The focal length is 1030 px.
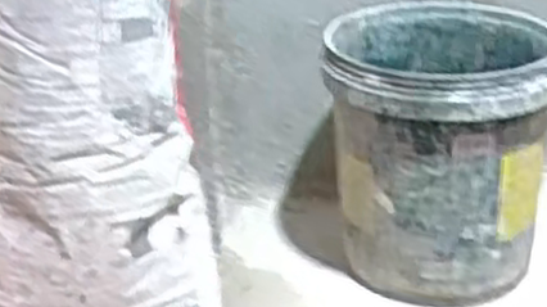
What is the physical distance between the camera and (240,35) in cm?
152.7

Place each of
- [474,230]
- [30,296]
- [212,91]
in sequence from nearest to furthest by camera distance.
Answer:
[30,296] < [474,230] < [212,91]

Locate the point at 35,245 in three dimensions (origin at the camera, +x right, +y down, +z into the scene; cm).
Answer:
(-26.1, 10.1, 117.0)

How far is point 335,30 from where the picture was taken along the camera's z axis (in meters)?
1.346

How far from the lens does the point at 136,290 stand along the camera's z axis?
3.947 feet

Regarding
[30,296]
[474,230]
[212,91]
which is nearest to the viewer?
[30,296]

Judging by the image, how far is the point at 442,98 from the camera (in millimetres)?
1206

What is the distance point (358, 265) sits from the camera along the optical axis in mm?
1431

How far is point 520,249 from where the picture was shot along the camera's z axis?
1344 millimetres

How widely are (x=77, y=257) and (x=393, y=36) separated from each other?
572 millimetres

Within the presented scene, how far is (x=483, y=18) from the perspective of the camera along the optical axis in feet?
4.845

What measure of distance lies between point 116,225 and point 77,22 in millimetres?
234

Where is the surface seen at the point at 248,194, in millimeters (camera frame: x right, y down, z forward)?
(-39, 65, 1654)

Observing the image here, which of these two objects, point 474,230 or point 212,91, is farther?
point 212,91

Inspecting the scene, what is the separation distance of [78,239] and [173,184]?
0.127 m

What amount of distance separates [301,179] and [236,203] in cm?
11.9

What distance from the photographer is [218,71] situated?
155.6 cm

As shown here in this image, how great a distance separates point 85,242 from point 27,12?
25.9cm

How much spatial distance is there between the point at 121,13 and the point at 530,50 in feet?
2.044

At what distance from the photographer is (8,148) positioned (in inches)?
45.07

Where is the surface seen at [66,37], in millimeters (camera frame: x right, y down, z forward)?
(-217, -122, 1092)

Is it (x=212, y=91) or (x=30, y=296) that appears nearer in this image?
(x=30, y=296)
